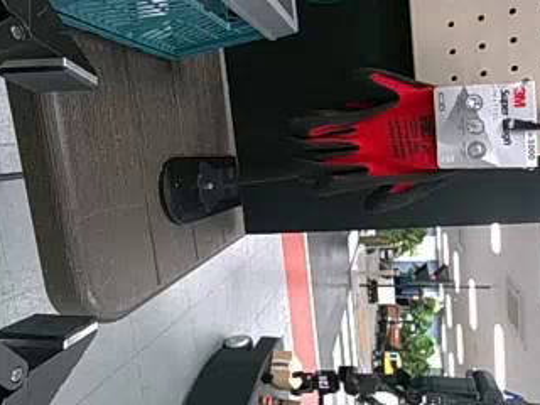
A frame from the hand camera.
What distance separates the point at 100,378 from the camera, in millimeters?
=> Approximately 1240 mm.
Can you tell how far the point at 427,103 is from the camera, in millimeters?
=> Depth: 344 mm.
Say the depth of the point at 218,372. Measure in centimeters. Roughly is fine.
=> I'd estimate 177 cm.
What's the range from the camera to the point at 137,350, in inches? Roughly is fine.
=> It's about 56 in away.
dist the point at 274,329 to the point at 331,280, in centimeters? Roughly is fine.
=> Roughly 121 cm in a straight line.
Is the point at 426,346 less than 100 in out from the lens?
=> no
